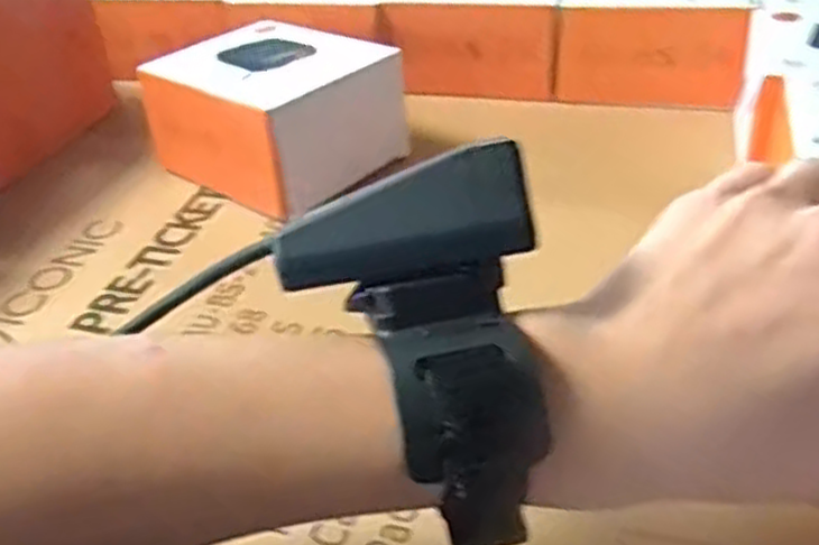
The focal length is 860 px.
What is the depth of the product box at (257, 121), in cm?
48.7
